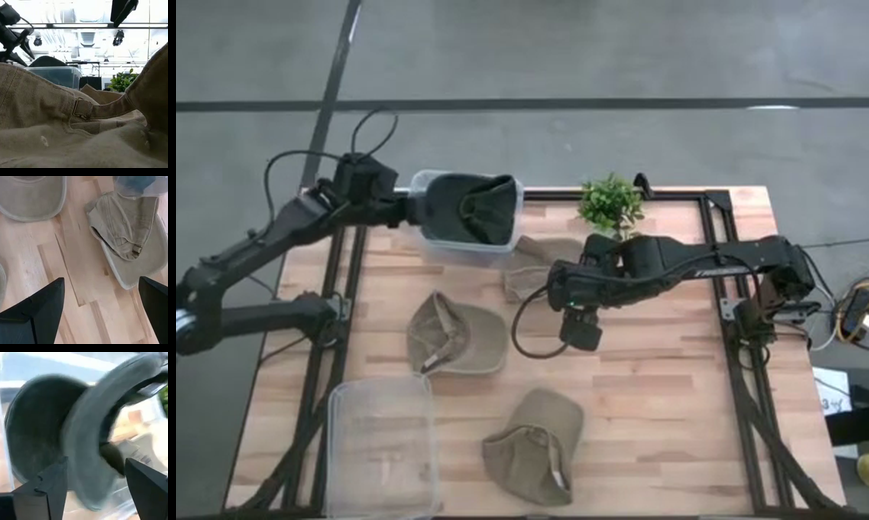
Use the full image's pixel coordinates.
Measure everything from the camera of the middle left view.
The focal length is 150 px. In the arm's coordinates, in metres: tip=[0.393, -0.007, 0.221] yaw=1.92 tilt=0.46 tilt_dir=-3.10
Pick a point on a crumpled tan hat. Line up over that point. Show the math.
Crumpled tan hat: at (129, 236)
Spot straight below the gripper: (79, 276)
Gap right in the picture ≈ 0.116 m
Gap up in the picture ≈ 0.094 m
Picture right, in the arm's axes = (cos(yaw), sin(yaw)) = (cos(1.92), sin(1.92)) = (-0.342, 0.940)
Picture up, in the arm's axes = (-sin(yaw), cos(yaw)) = (-0.940, -0.342)
Move = gap right * picture right + gap up * picture up = 0.116 * (-0.342, 0.940) + 0.094 * (-0.940, -0.342) = (-0.128, 0.077) m
Target = tip + move = (0.393, -0.007) + (-0.128, 0.077) = (0.265, 0.070) m
Length of the move = sqrt((-0.128)^2 + 0.077^2) = 0.149 m
Lined up to begin with (within 0.02 m)? 0.149 >= 0.02, so no
